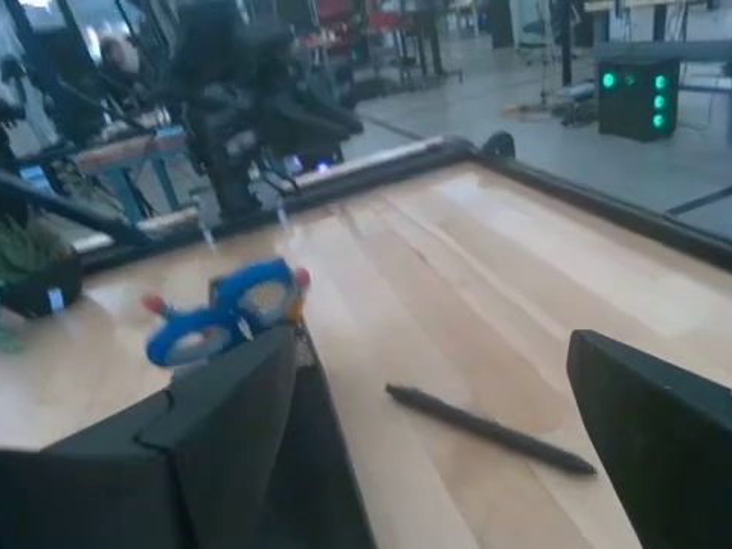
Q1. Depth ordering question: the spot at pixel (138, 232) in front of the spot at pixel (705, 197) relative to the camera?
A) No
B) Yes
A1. B

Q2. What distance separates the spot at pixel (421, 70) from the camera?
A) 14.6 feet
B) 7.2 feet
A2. A

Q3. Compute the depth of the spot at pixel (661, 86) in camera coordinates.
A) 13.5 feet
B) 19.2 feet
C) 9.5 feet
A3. C

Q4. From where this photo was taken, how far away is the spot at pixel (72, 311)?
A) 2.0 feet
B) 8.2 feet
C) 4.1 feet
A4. A

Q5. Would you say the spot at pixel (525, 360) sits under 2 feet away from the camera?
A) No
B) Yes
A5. B

